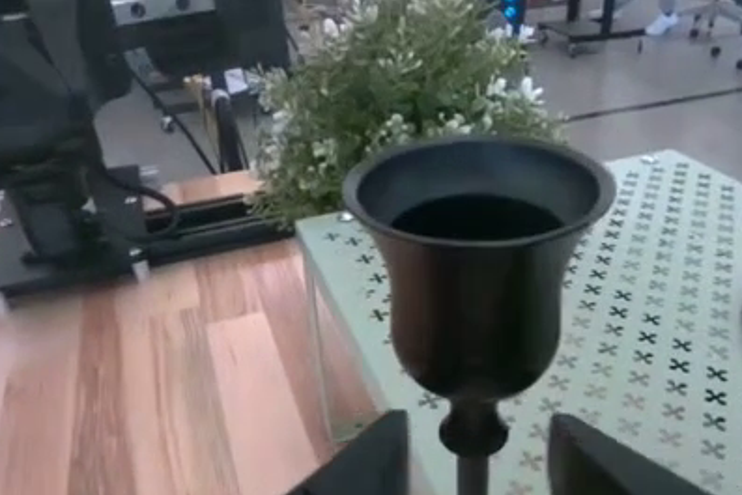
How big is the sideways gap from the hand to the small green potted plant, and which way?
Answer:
16 millimeters left
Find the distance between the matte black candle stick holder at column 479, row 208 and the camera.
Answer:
87 millimeters
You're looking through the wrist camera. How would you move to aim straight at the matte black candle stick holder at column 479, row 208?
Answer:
2 millimeters left, then 42 millimeters up
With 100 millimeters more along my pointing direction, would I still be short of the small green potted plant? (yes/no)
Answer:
yes
